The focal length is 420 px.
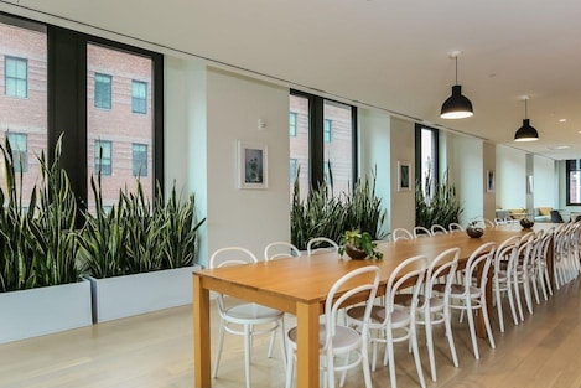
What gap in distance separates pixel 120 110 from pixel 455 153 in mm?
8249

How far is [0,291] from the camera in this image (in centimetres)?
355

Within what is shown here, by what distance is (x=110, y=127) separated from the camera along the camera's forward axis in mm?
4720

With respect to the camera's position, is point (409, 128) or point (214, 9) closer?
point (214, 9)

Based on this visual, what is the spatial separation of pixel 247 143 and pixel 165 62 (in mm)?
1394

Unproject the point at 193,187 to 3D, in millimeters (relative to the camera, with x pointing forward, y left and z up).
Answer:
(5067, 1163, 72)

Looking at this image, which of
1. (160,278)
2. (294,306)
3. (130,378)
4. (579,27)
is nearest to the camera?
(294,306)

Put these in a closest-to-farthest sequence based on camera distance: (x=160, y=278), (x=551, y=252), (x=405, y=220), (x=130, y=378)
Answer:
(x=130, y=378)
(x=160, y=278)
(x=551, y=252)
(x=405, y=220)

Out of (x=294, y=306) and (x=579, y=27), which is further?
(x=579, y=27)

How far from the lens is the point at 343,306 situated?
7.47 feet

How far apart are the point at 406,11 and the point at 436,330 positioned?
279cm

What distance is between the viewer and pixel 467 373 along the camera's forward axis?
9.42 feet

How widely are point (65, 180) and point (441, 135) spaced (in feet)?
27.6

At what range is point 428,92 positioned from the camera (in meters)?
5.72

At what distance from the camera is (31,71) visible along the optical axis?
13.8 feet

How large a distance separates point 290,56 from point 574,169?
15491 mm

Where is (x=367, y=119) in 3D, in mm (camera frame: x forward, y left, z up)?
(7685, -1413, 1360)

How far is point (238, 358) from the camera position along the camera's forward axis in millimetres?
3187

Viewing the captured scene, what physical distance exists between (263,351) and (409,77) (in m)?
3.58

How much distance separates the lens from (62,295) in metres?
3.78

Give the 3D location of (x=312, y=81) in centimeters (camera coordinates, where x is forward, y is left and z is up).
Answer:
(532, -28, 142)

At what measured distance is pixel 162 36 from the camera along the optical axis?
3871 millimetres

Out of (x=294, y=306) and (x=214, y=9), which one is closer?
(x=294, y=306)
